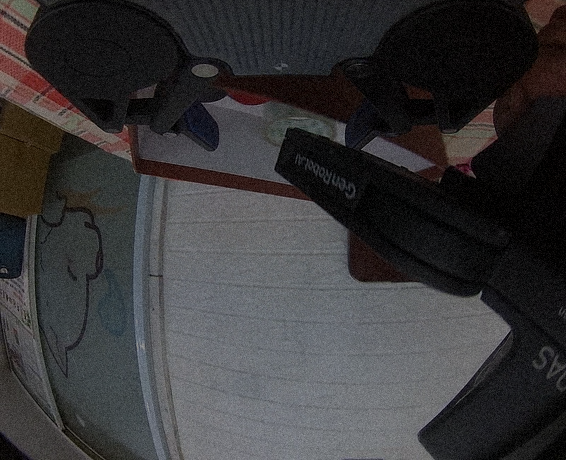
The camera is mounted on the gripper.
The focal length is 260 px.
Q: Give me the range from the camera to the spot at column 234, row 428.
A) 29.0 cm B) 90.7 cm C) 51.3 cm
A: C
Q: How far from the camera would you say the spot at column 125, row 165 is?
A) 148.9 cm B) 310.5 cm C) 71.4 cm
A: C
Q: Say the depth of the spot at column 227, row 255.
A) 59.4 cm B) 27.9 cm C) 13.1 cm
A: A
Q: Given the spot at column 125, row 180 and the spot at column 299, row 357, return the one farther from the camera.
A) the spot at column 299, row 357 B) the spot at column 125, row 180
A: B
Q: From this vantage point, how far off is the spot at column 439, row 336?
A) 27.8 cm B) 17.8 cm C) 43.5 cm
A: C
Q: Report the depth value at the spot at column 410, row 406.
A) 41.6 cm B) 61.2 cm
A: A
